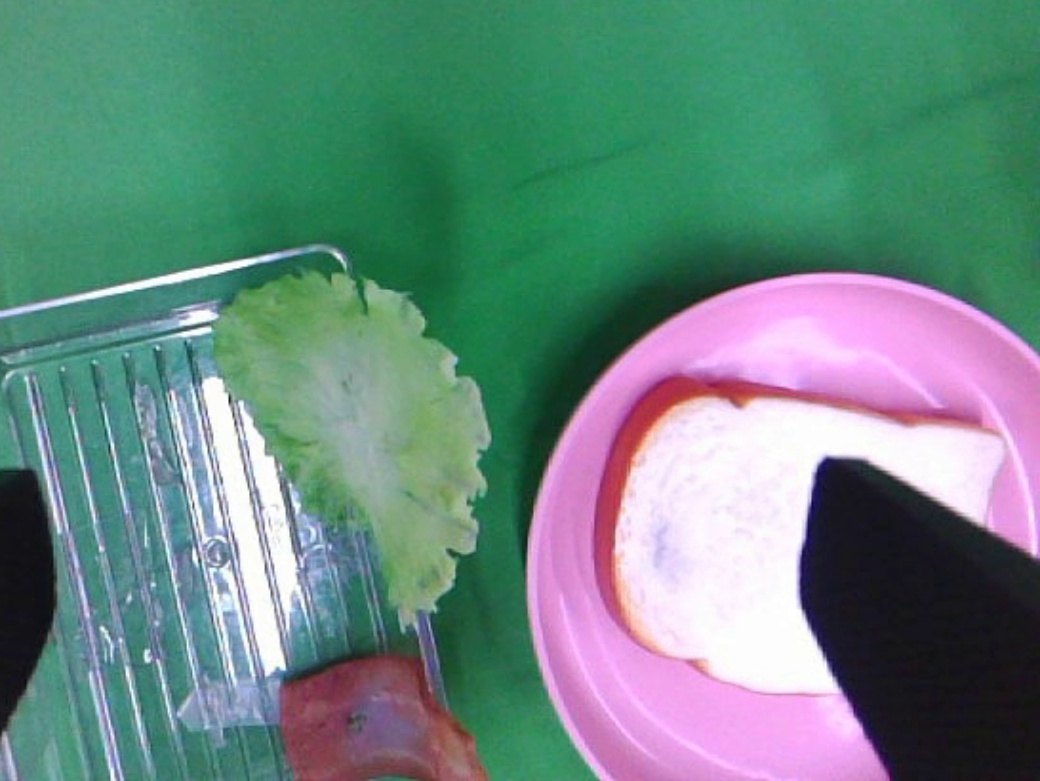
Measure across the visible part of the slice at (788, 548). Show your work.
True span ≈ 10.0 cm
Edges: (763, 690), (815, 397)
Span in the image = √((815 - 763)² + (690 - 397)²) = 298 px
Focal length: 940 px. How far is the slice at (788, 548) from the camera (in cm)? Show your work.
Depth = focal length × true span / span in the image = 940 × 10.0 / 298 = 31.5 cm
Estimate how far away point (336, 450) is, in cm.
31.6
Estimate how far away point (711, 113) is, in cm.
35.0
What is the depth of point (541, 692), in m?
0.342
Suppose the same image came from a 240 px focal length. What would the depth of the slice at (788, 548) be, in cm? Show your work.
Depth = focal length × true span / span in the image = 240 × 10.0 / 298 = 8.1 cm
